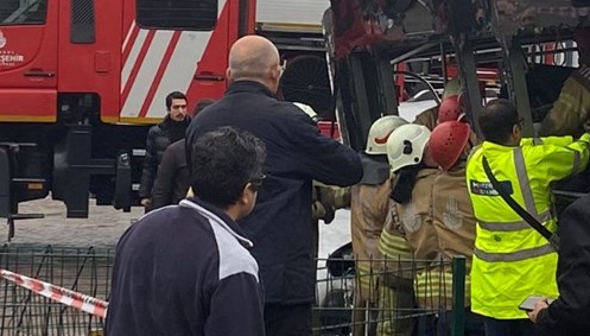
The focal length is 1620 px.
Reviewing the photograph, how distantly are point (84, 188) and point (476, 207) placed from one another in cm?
984

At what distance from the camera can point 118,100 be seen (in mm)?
16818

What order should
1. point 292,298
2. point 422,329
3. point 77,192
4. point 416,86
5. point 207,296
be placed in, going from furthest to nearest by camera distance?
1. point 77,192
2. point 416,86
3. point 422,329
4. point 292,298
5. point 207,296

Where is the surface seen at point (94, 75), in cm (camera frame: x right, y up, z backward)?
(-204, 94, -1678)

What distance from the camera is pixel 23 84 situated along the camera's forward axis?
16722 millimetres

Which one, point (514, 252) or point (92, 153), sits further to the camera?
point (92, 153)

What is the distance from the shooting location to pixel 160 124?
1612 centimetres

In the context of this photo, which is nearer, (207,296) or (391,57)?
(207,296)

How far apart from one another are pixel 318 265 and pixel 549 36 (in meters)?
1.51

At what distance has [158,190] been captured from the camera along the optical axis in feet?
22.5

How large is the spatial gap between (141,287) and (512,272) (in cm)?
300

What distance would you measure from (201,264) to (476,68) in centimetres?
420

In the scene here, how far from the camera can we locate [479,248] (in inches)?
293

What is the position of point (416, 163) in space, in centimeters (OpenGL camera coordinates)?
(63, 3, -844)

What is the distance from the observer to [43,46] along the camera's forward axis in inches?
659

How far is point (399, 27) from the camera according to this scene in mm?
9996

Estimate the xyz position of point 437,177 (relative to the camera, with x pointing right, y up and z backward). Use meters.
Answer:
(0.73, -0.05, -8.27)

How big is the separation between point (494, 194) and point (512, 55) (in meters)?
0.92

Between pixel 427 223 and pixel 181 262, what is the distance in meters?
3.88

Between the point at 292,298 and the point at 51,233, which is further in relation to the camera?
the point at 51,233

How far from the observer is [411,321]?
7.64 m

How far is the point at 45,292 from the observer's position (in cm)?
704

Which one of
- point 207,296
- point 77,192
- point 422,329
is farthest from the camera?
point 77,192
